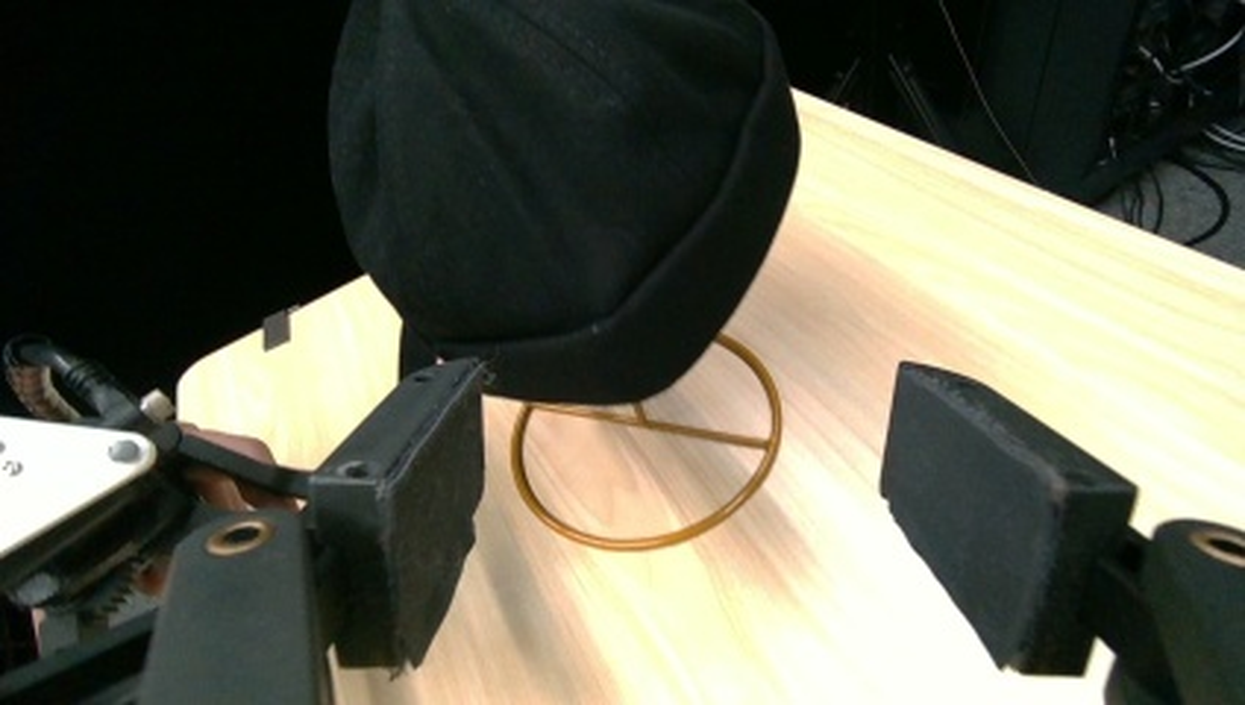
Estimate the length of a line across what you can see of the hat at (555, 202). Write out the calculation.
Physical size ≈ 15.5 cm
Edge pixels: (339, 202), (785, 202)
Apparent size = 785 - 339 = 446 px
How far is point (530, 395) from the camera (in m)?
0.205
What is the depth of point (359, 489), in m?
0.065
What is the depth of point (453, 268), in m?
0.187
